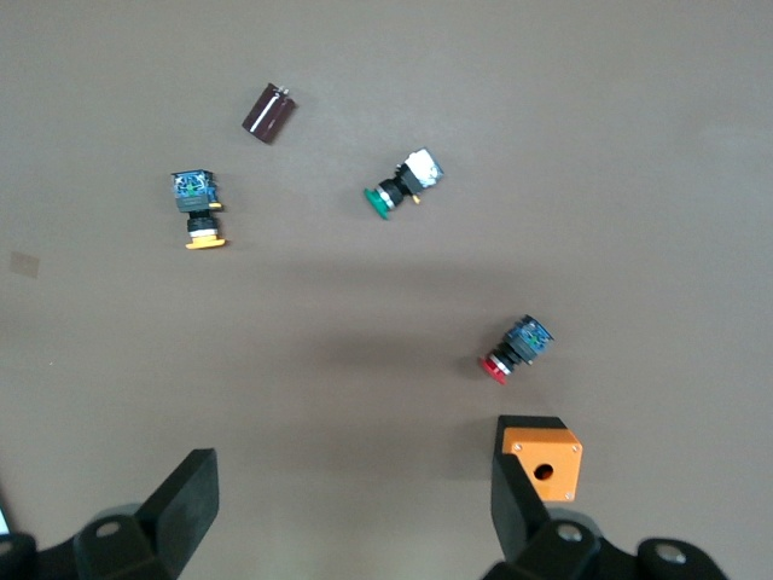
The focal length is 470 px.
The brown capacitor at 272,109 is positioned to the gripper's left.
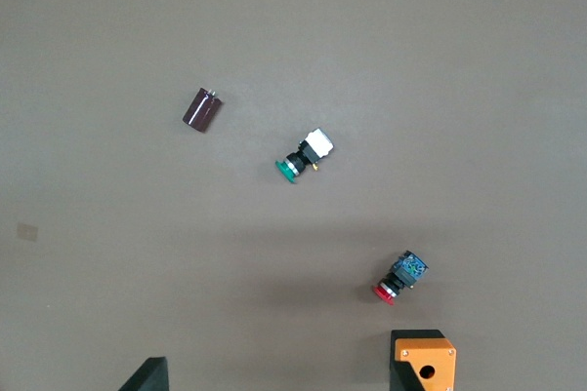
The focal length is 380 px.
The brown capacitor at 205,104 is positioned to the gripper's left.
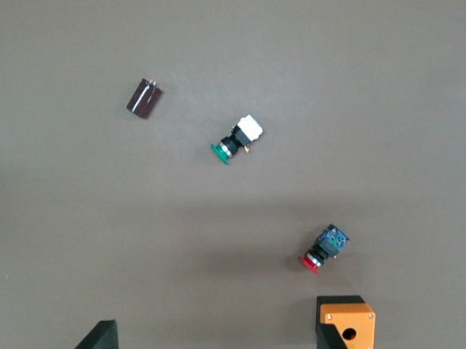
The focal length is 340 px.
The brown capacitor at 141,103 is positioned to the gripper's left.
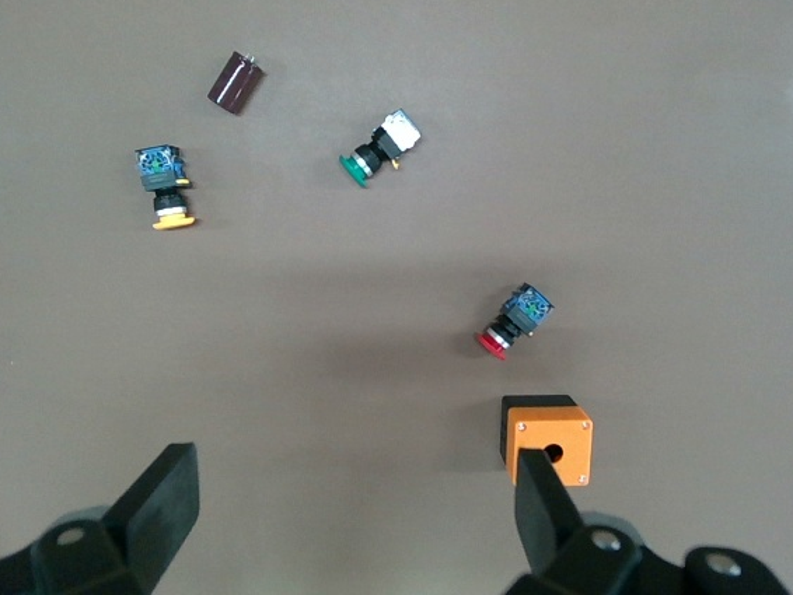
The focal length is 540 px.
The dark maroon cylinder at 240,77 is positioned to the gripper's left.
